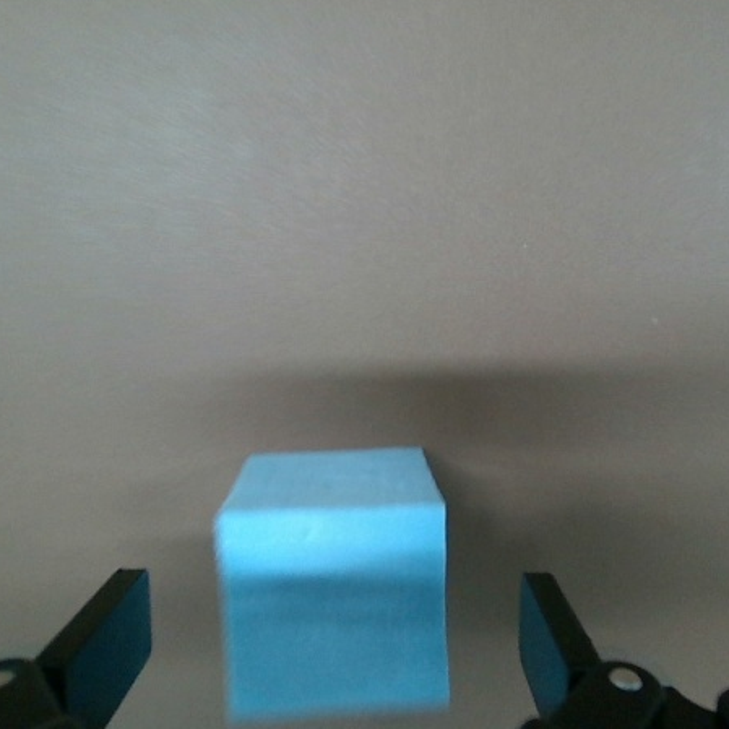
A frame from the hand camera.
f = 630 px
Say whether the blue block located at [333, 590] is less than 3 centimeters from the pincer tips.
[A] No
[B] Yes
B
